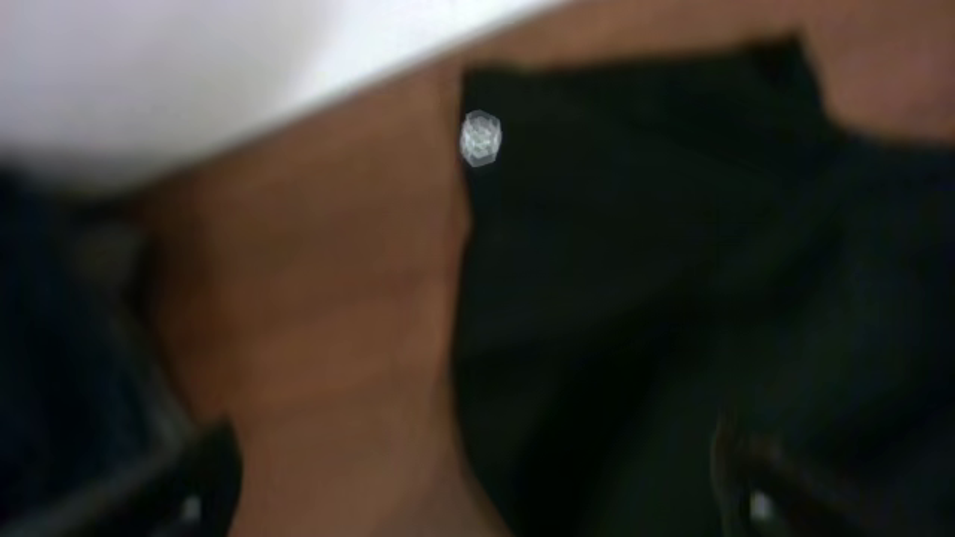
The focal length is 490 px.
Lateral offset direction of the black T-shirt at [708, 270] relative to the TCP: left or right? right
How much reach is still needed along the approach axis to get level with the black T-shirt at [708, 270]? 0.108 m
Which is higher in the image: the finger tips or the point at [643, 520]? the finger tips
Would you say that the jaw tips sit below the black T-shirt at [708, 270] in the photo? yes
